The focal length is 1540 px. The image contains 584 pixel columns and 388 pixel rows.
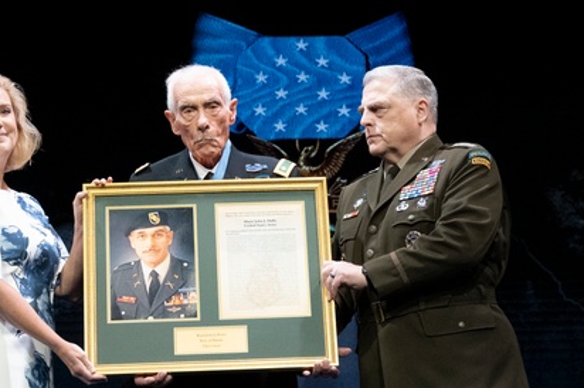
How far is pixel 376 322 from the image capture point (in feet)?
11.9

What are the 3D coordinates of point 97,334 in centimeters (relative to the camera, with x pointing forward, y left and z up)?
(354, 45, -33)

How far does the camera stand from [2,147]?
381 centimetres

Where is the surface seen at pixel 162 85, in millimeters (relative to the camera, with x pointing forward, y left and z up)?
(5684, 479, 400)

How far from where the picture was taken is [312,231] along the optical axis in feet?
12.0

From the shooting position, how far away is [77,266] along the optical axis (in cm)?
373

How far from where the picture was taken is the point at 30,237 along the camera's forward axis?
148 inches

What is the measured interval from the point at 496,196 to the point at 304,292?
500 mm

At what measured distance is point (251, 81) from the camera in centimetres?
568

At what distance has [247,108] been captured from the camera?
5684 mm

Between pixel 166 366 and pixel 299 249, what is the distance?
1.40 ft

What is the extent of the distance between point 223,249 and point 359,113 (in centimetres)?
220

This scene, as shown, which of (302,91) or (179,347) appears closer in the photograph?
(179,347)

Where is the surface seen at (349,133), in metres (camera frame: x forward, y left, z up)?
(5.67, -0.21, 0.22)

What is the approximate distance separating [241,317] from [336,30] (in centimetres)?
238

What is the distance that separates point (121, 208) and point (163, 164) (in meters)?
0.21

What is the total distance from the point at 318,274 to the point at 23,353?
736mm

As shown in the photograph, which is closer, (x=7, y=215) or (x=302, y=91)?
(x=7, y=215)

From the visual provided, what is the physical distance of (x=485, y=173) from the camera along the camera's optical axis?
11.8 feet

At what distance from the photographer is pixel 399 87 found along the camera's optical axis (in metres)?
3.74
